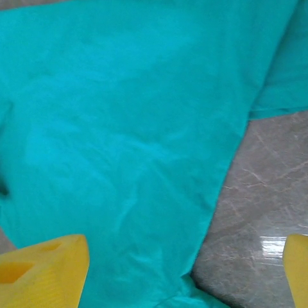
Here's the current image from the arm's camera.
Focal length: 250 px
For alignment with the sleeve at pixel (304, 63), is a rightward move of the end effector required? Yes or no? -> Yes.
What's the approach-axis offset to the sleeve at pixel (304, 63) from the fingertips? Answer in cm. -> About 10.3 cm along the axis.
